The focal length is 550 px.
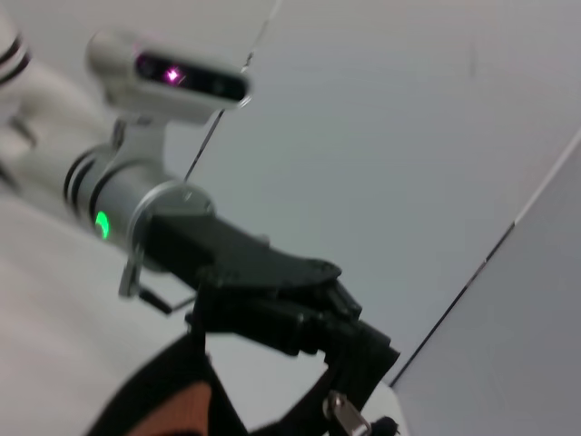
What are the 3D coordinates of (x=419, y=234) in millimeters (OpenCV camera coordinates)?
(160, 20, 712)

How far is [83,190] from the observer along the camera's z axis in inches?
12.52

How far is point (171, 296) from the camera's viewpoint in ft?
2.170

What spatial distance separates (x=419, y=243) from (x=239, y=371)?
0.284 metres

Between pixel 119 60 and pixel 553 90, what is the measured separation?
0.544 m

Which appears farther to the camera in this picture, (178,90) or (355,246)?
(355,246)

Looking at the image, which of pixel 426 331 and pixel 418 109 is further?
pixel 426 331

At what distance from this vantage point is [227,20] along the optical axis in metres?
0.624

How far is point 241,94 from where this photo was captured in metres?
0.318

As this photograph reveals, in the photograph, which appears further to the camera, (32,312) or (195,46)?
(195,46)

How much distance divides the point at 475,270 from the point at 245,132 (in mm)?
348

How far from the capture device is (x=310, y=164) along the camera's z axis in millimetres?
681

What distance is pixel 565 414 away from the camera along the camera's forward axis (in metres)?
0.504

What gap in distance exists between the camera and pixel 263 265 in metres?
0.246

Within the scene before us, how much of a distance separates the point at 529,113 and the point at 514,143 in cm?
3.8

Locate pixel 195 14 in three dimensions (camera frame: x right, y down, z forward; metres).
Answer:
(-0.113, -0.229, 0.621)

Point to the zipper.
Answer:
(346, 414)

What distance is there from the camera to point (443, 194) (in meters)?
0.694
